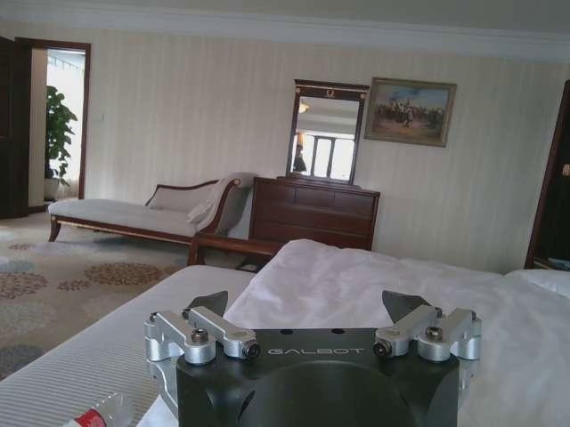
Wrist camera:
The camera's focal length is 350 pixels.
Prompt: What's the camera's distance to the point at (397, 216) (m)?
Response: 3.62 meters.

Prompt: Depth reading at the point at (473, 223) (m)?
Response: 3.52 meters.

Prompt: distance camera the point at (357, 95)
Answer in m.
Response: 3.48 meters.

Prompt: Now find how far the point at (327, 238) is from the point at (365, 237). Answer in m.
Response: 0.35 meters.

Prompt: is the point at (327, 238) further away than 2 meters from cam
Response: Yep.

